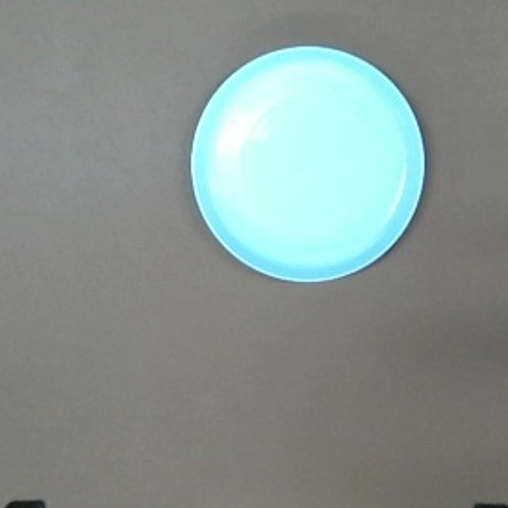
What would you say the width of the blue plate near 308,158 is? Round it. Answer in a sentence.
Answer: In reality, the blue plate near 308,158 is 19 centimeters wide.
